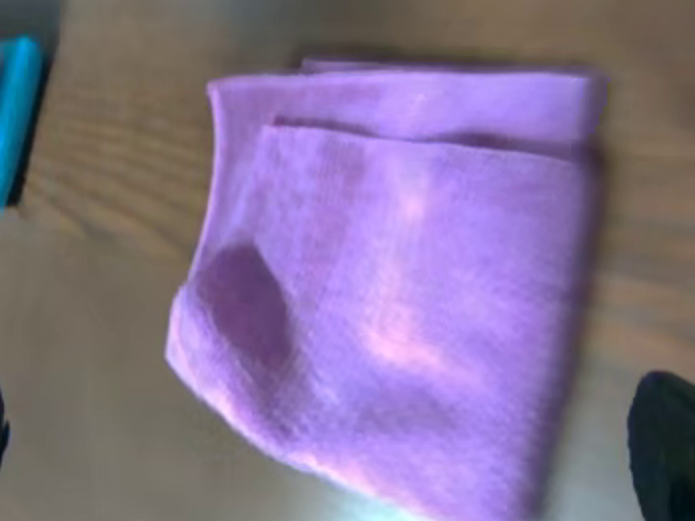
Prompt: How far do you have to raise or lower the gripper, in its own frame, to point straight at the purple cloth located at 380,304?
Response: Move the gripper 7.4 cm down.

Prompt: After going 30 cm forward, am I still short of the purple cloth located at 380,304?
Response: no

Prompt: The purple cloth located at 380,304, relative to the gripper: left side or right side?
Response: Right, as far as I can tell.

